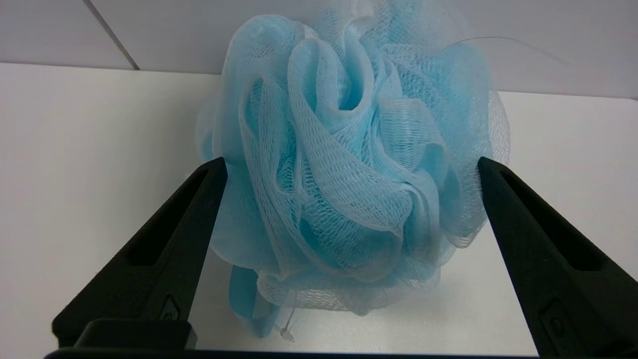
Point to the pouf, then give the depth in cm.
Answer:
[349, 174], 9.7 cm
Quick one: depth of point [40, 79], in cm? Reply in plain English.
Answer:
I'd estimate 22.1 cm.
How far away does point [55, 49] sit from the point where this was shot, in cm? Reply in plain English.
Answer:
Somewhere near 21.0 cm.
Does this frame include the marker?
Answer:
no
